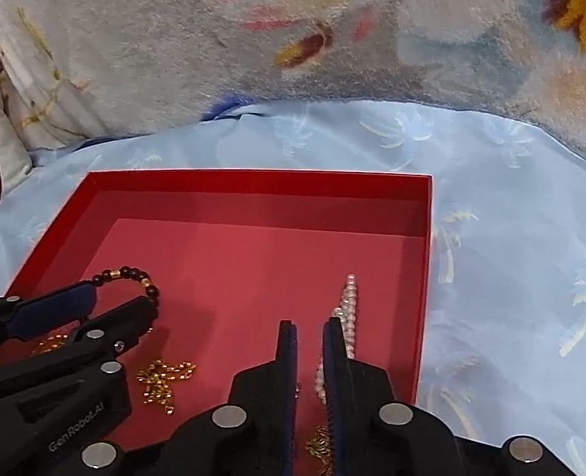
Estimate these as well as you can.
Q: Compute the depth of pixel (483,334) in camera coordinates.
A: 19.7 centimeters
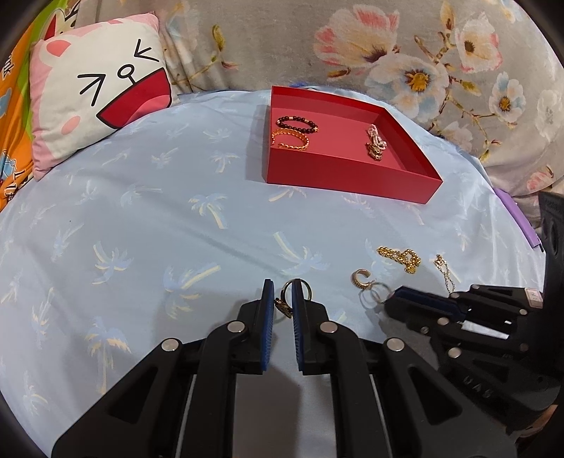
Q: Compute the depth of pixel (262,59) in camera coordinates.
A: 38.6 centimeters
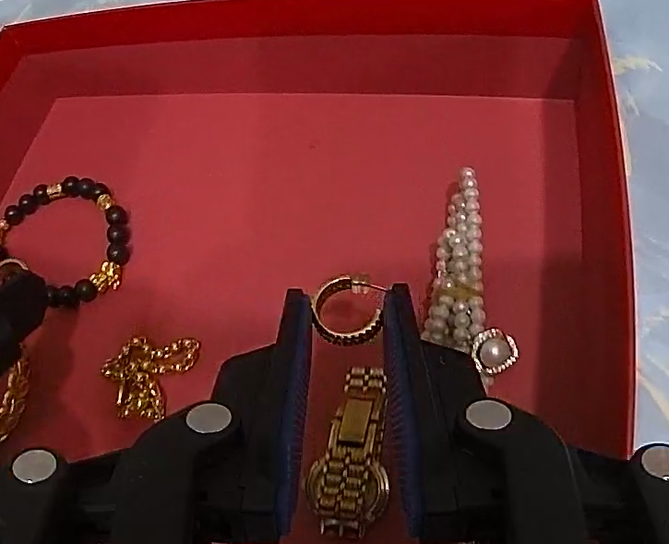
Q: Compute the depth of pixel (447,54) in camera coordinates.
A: 17.9 centimeters
